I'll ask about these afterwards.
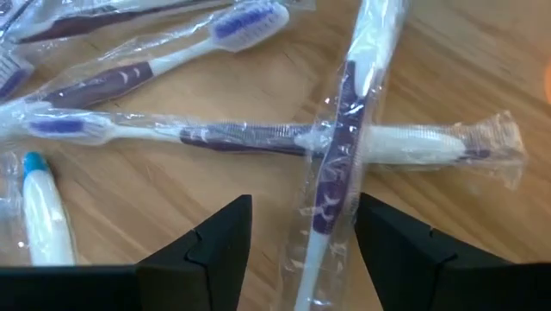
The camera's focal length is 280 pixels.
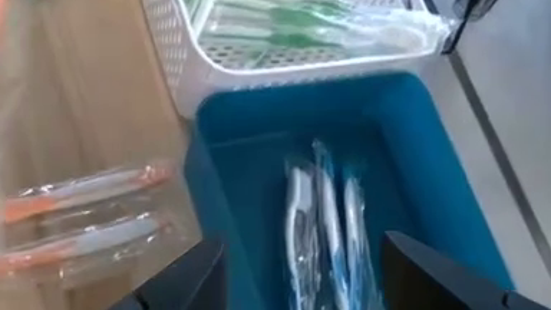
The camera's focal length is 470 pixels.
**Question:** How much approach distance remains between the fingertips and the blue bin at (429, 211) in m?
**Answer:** 0.233 m.

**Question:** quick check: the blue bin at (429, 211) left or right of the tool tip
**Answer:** Right.

